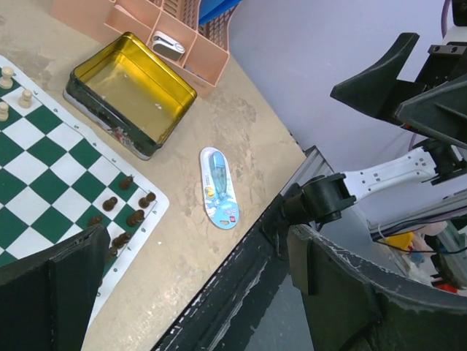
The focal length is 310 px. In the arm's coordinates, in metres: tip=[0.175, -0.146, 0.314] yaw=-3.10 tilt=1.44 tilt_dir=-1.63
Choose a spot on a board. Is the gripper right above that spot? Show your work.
Board: pixel (4, 195)
Going straight down, the gripper lands at: (51, 318)
Error right in the image ≈ -0.090 m
Error up in the image ≈ 0.129 m
Image right, in the arm's axes = (cos(yaw), sin(yaw)) = (cos(-3.10), sin(-3.10)) = (-0.999, -0.042)
Image up, in the arm's axes = (-sin(yaw), cos(yaw)) = (0.042, -0.999)
Move = error right × image right + error up × image up = -0.090 × (-0.999, -0.042) + 0.129 × (0.042, -0.999) = (0.095, -0.125) m
New position = tip + move = (0.175, -0.146) + (0.095, -0.125) = (0.270, -0.271) m
Distance to move = √(0.095² + (-0.125)²) = 0.157 m
Lined up (within 0.02 m)? 0.157 ≥ 0.02, so no
